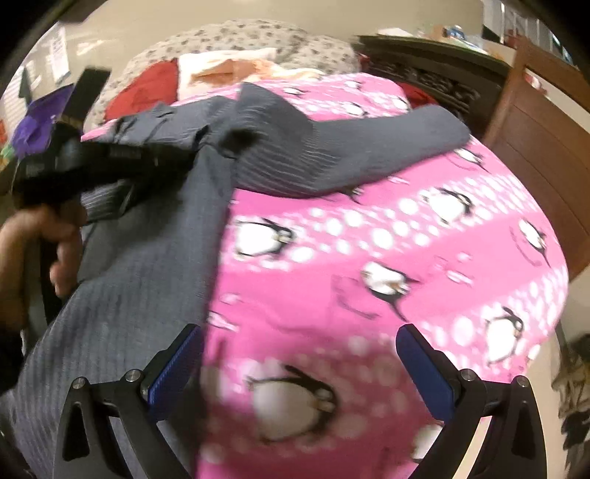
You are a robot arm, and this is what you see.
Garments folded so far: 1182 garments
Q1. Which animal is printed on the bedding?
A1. Penguins are printed on it.

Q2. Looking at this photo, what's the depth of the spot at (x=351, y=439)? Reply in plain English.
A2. Around 98 mm.

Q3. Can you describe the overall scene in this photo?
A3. A bed with a bright pink cover is seen from a camera between two dark gripper jaws, with a grey ribbed long-sleeved garment spread over it. On the left, a hand holds a black device, and pillows and folded fabrics are piled at the far end. Dark wooden furniture stands on the right.

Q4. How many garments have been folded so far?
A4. So far, 1182 garments have been folded.

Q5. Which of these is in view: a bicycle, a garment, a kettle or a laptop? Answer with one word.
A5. Garment

